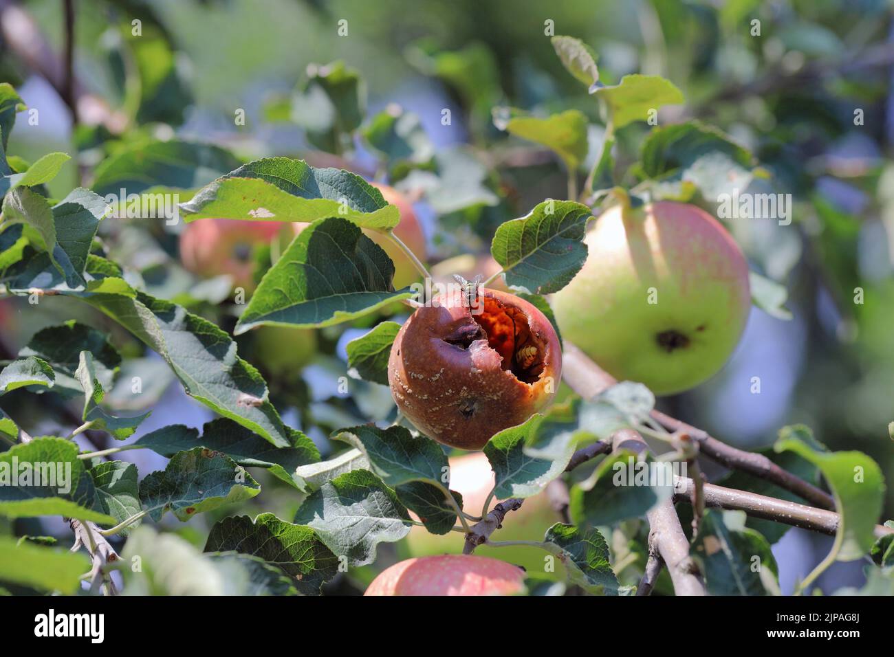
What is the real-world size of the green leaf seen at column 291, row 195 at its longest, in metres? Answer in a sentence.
I'd put the green leaf seen at column 291, row 195 at 0.072 metres.
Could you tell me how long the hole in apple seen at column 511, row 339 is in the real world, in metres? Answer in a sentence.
It comes to about 0.034 metres.
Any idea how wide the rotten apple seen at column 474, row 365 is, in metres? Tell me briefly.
0.058 metres
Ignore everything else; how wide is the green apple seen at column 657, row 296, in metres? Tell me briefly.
0.079 metres or so.
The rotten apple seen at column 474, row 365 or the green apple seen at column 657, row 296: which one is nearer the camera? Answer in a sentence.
It's the rotten apple.
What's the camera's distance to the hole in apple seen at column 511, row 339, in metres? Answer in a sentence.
It's 0.434 metres away.
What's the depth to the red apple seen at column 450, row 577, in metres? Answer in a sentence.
It's about 0.405 metres away.
